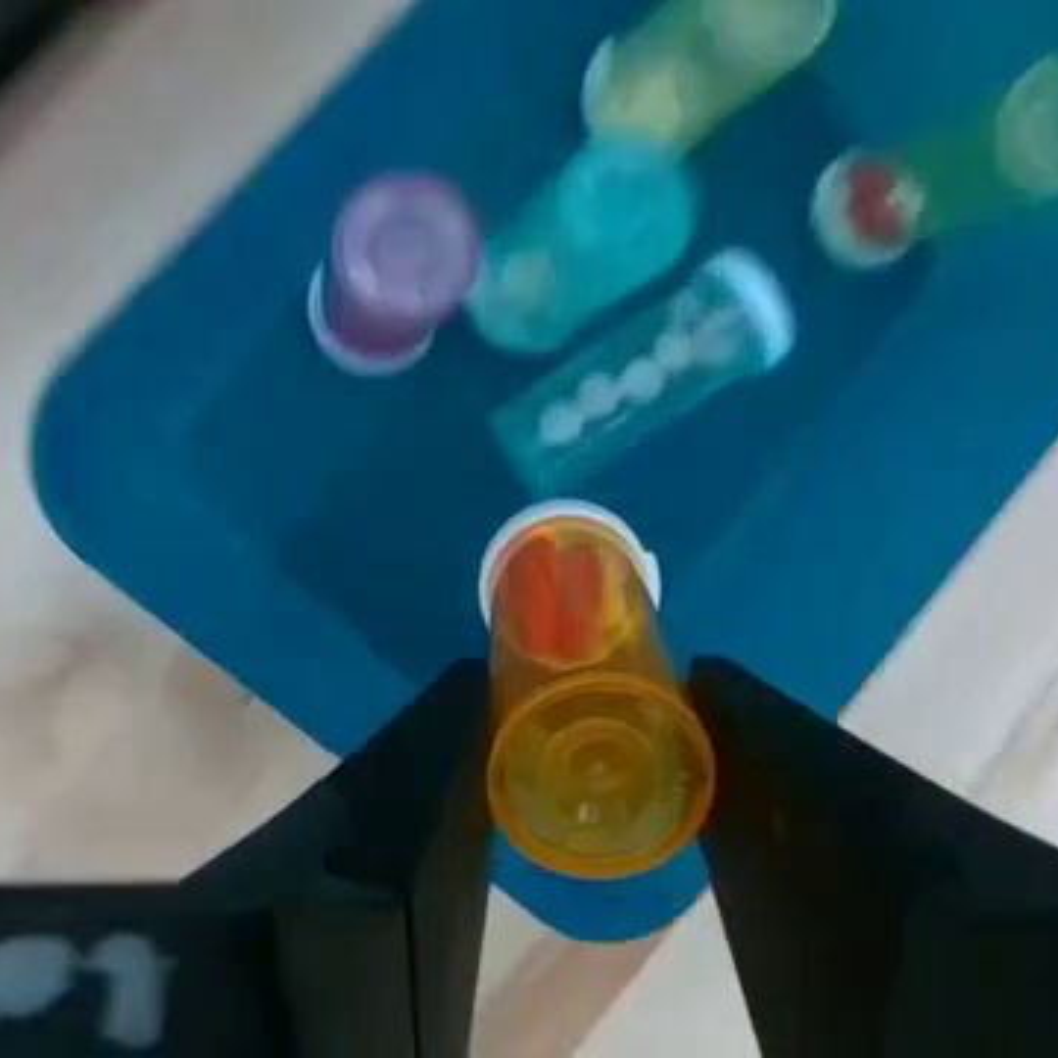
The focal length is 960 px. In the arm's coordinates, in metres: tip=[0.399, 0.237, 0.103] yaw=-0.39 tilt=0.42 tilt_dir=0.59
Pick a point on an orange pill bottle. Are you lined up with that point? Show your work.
Orange pill bottle: pixel (592, 706)
Where the gripper would land: (603, 706)
Error right in the picture ≈ -0.008 m
Error up in the picture ≈ 0.004 m
Picture right, in the arm's axes = (cos(yaw), sin(yaw)) = (cos(-0.39), sin(-0.39)) = (0.925, -0.380)
Picture up, in the arm's axes = (-sin(yaw), cos(yaw)) = (0.380, 0.925)
Move = error right × picture right + error up × picture up = -0.008 × (0.925, -0.380) + 0.004 × (0.380, 0.925) = (-0.006, 0.007) m
Goal = tip + move = (0.399, 0.237) + (-0.006, 0.007) = (0.393, 0.244) m
Length of the move = √((-0.006)² + 0.007²) = 0.009 m
Lined up (within 0.02 m)? 0.009 < 0.02, so yes
